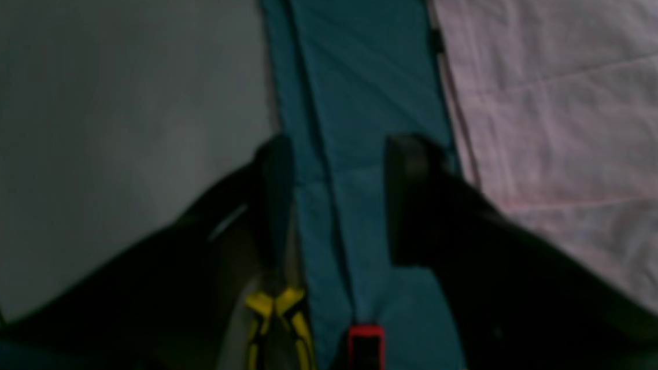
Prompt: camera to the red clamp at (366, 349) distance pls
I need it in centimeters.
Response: The red clamp at (366, 349) is at a depth of 24.4 centimeters.

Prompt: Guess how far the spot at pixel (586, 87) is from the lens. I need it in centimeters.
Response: In camera coordinates, the spot at pixel (586, 87) has a depth of 24.2 centimeters.

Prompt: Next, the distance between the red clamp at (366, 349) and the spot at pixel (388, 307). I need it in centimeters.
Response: The 3D distance between the red clamp at (366, 349) and the spot at pixel (388, 307) comes to 3.6 centimeters.

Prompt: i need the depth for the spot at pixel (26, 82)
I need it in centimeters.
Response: Measured from the camera, the spot at pixel (26, 82) is 27.6 centimeters away.

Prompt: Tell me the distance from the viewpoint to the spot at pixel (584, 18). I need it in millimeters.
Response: The distance between the lens and the spot at pixel (584, 18) is 242 millimeters.

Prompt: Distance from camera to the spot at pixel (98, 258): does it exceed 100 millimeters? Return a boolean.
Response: true

